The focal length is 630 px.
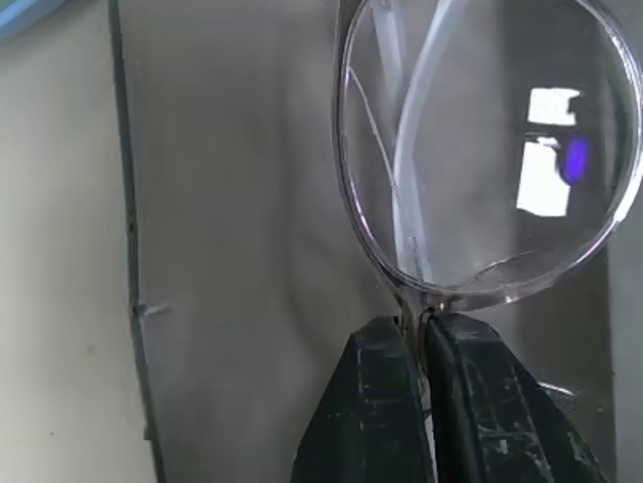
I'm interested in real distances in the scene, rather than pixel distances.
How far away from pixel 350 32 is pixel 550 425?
77 millimetres

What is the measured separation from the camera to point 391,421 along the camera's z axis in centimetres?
6.8

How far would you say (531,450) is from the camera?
0.212 feet

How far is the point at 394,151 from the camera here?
114 millimetres

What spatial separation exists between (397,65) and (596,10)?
0.034 m

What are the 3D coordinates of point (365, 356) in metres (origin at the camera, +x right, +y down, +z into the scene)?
(0.006, 0.015, 0.080)

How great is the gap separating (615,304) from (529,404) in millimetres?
43

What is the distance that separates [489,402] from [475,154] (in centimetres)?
5.3

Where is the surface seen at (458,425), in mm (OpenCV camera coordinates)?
(16, 21, 70)

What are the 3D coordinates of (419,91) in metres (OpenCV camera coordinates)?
(0.018, -0.027, 0.113)

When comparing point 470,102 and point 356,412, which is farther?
point 470,102

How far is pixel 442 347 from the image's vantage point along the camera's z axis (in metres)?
0.084

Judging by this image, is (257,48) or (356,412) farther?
(257,48)

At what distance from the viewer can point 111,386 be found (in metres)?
0.173

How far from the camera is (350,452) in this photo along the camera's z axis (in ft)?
0.214

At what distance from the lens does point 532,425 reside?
6.8 centimetres

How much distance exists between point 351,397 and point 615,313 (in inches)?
2.22

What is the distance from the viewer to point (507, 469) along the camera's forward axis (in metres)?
0.063

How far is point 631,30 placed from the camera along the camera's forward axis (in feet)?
0.344

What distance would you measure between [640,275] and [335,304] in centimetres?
5.7
